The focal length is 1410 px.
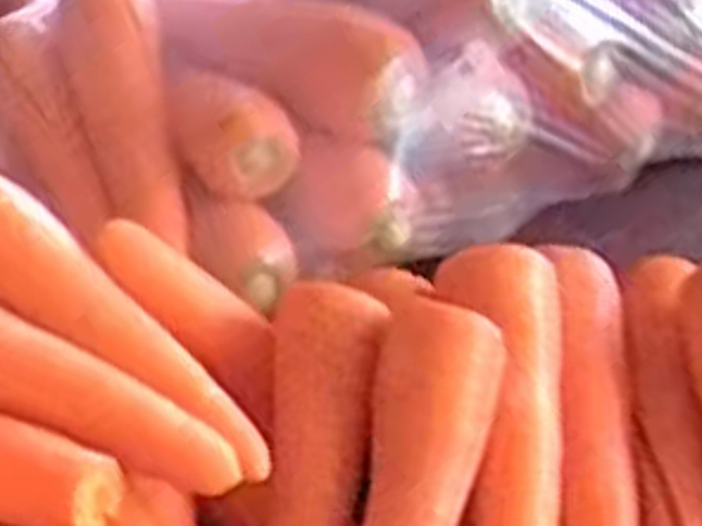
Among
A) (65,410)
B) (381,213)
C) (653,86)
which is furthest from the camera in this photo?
(653,86)

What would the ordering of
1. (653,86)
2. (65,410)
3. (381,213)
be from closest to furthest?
(65,410), (381,213), (653,86)

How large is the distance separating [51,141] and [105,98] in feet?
0.12

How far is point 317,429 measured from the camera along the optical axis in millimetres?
646

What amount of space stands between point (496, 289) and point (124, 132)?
8.30 inches

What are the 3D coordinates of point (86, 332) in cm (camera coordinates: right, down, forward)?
(-12.2, 3.2, 64.6)

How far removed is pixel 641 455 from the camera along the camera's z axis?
2.262ft

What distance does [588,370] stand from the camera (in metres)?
0.71

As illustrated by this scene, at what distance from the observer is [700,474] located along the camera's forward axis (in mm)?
683

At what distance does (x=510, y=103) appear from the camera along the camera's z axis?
765 millimetres

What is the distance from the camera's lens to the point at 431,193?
30.52 inches

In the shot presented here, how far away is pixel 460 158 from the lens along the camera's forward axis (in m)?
0.77

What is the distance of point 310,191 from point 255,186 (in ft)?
0.16

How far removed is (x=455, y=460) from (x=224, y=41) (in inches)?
10.32

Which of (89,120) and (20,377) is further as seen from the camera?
(89,120)

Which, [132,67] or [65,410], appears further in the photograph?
[132,67]

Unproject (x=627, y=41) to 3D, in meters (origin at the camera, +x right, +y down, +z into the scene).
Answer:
(0.151, -0.122, 0.778)

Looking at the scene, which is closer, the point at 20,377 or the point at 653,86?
the point at 20,377

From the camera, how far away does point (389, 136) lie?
0.74 meters

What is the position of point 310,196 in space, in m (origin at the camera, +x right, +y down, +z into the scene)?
(-0.022, -0.036, 0.757)

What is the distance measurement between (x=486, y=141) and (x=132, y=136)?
19.2 cm

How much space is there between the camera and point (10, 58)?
0.77m
